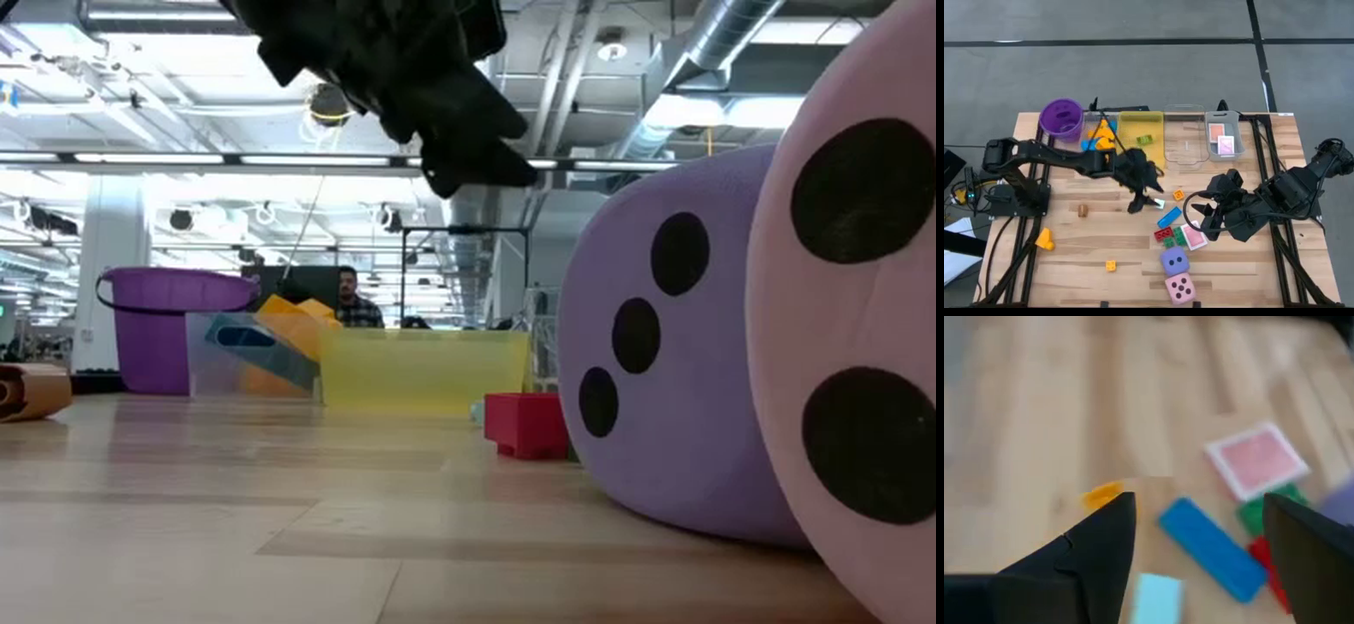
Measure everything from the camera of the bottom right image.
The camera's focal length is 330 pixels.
- the light blue brick located at 1155,599 distance along gripper axis: 8.7cm
- TCP lateral offset to the blue long brick located at 1213,549: 2.1cm right
- the light blue brick located at 1155,599 left/right of gripper: left
- the pink-backed card located at 1255,458 L/R: right
